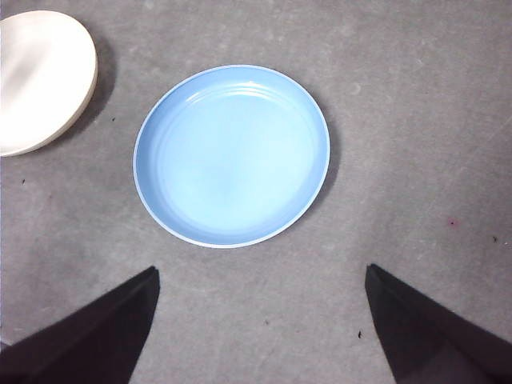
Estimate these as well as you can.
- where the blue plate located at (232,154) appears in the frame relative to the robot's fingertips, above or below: above
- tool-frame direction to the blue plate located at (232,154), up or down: down
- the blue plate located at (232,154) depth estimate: 38.1 centimeters
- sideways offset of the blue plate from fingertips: left 3.2 centimeters
